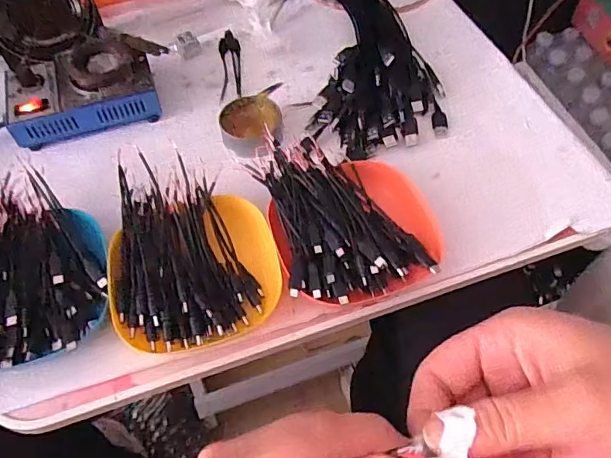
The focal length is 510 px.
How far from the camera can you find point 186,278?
42.2cm

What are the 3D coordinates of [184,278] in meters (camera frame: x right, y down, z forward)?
(-0.100, 0.041, 0.422)

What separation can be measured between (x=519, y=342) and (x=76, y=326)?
0.332 meters

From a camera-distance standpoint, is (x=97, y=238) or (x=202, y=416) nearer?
(x=97, y=238)

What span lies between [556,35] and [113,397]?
1.094 metres

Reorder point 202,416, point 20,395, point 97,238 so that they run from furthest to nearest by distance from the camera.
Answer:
1. point 202,416
2. point 97,238
3. point 20,395

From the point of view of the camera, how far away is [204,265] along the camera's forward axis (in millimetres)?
432

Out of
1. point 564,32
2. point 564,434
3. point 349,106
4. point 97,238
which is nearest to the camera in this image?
point 564,434

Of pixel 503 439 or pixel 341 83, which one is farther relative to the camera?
pixel 341 83

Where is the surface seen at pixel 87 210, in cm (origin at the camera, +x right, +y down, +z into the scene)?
(-19.6, -1.7, 45.8)

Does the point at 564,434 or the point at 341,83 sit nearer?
the point at 564,434

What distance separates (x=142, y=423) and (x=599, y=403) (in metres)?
0.762

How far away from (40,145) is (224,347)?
1.030ft

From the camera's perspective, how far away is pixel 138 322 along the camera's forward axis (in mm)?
397

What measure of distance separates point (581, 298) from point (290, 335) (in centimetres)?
39.2

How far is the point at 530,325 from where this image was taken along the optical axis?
8.45 inches

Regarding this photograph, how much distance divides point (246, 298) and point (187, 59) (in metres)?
0.338

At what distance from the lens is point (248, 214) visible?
0.447 metres

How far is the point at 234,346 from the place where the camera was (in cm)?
41.1

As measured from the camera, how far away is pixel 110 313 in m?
0.399

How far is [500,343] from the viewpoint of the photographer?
21.9cm

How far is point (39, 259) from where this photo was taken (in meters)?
0.432

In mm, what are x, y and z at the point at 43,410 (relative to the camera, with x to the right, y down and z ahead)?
(-200, 139, 390)
